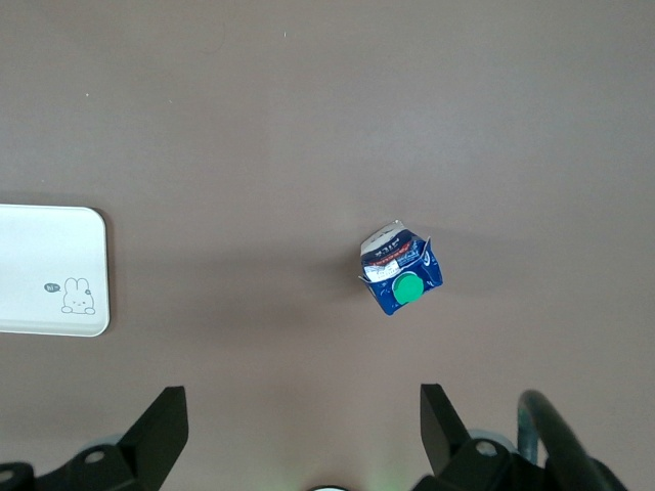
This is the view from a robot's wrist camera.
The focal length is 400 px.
direct distance the surface at (11, 174)–the surface at (301, 361)	57 cm
line length the surface at (561, 222) to the surface at (140, 138)	67 cm
the surface at (57, 44) depth	61 cm
